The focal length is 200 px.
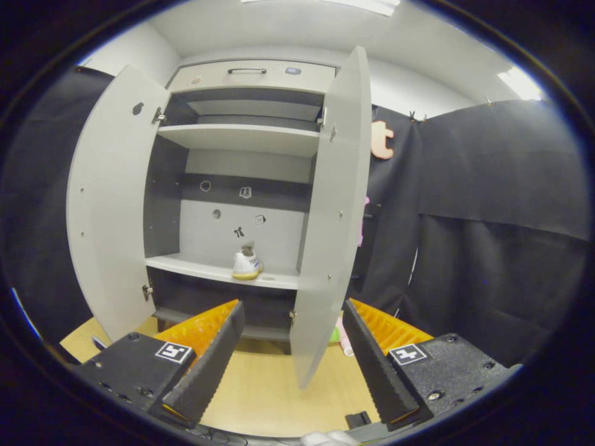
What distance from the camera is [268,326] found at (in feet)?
1.827

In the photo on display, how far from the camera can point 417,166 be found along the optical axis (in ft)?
3.476

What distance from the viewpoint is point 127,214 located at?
1.213ft

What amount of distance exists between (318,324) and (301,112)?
70.9 cm

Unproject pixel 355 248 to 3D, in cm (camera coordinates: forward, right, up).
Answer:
(23.7, 7.2, -3.6)

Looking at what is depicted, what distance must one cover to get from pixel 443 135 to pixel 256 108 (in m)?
1.098

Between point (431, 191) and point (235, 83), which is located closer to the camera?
point (235, 83)

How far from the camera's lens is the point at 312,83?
0.423 metres

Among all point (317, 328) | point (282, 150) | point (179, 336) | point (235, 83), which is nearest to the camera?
point (179, 336)

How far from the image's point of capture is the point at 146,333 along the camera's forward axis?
1.461 feet

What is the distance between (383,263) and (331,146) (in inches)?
38.60

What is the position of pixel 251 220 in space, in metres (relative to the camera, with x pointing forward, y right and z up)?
(0.748, -0.177, 0.010)

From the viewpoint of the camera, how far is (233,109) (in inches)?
23.85

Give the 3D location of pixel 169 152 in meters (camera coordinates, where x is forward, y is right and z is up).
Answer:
(0.531, -0.430, 0.274)

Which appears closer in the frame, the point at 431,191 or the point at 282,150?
the point at 282,150

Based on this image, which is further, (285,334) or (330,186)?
(285,334)

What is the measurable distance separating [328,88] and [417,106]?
4.173 ft

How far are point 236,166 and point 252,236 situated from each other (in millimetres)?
317

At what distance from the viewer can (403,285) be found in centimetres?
110.2

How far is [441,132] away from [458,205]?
548mm

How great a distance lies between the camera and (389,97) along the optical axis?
106.1cm

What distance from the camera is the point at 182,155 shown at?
63.0 centimetres

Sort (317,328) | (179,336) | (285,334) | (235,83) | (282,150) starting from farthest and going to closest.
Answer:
(282,150) → (285,334) → (235,83) → (317,328) → (179,336)
